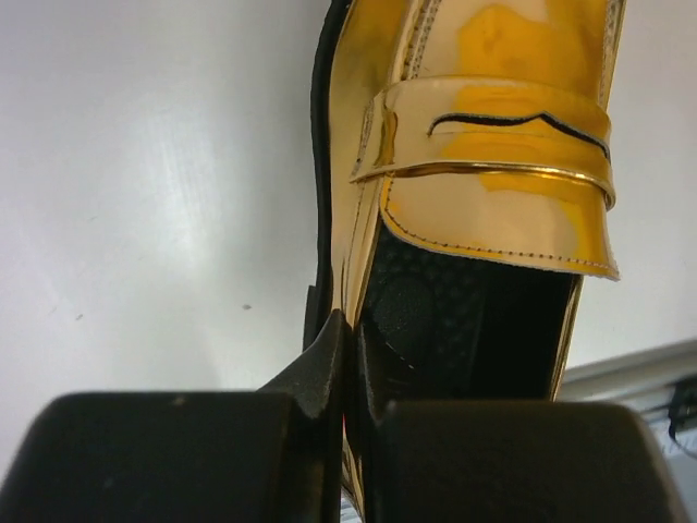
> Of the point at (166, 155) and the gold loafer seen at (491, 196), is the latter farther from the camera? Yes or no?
no
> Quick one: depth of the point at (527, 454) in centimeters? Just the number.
3.1
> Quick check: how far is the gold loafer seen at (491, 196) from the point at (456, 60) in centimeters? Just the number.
4.6
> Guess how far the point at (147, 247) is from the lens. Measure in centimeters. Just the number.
27.0
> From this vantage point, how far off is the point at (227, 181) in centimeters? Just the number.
26.4
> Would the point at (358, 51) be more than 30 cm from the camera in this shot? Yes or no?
no
